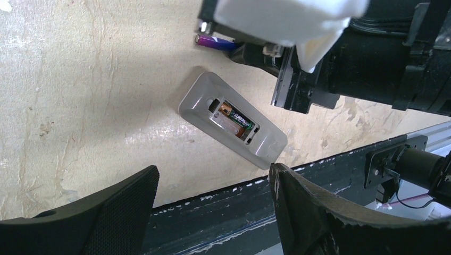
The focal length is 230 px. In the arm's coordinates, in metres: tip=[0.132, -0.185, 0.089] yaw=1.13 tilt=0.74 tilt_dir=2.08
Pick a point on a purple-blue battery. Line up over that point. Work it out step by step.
Purple-blue battery: at (210, 42)
Going straight down, the gripper lands at: (179, 135)
Offset right in the picture: about 0.028 m
Offset up in the picture: about 0.084 m
Picture right, in the arm's axes = (cos(yaw), sin(yaw)) = (cos(1.13), sin(1.13)) = (0.427, 0.904)
Picture up, in the arm's axes = (-sin(yaw), cos(yaw)) = (-0.904, 0.427)
Move = offset right * picture right + offset up * picture up = 0.028 * (0.427, 0.904) + 0.084 * (-0.904, 0.427) = (-0.064, 0.061) m
Target = tip + move = (0.132, -0.185) + (-0.064, 0.061) = (0.068, -0.124) m
Length of the move = sqrt((-0.064)^2 + 0.061^2) = 0.088 m
Lined up before the move (within 0.02 m)? 0.088 >= 0.02, so no
